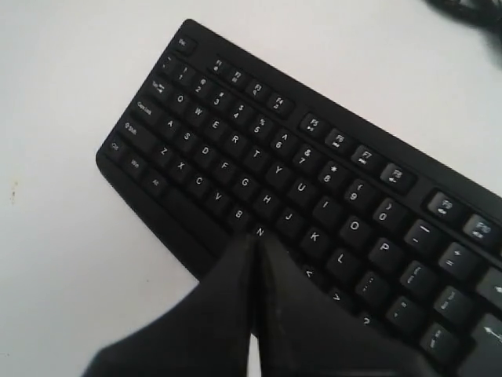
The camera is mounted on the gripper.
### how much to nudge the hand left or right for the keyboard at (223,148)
1.8 cm to the left.

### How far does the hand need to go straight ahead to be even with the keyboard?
15.3 cm.

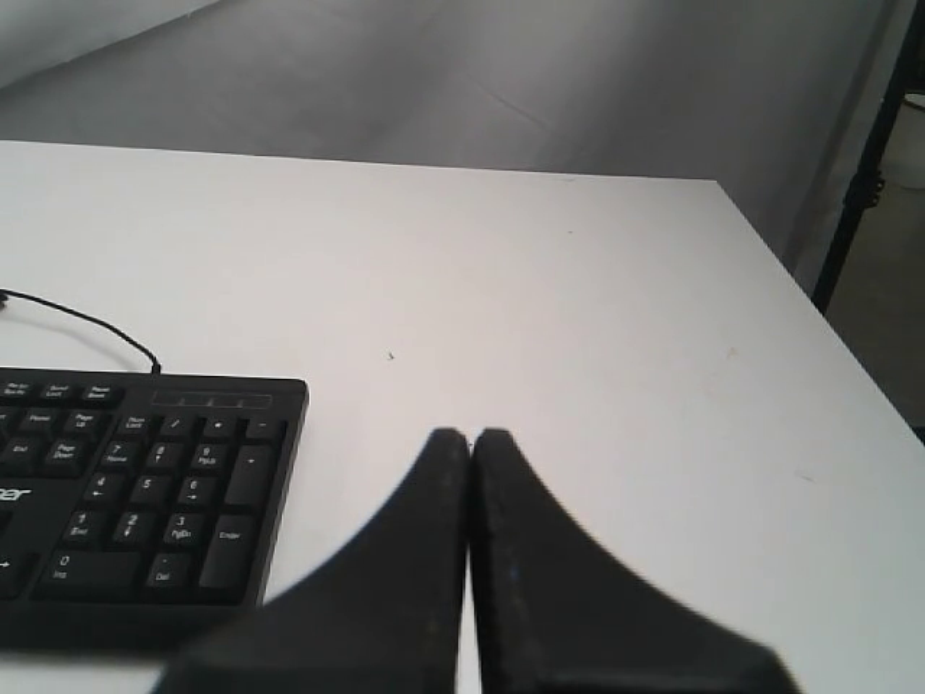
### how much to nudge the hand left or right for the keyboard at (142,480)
13.6 cm to the left.

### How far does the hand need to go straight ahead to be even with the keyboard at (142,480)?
16.5 cm.

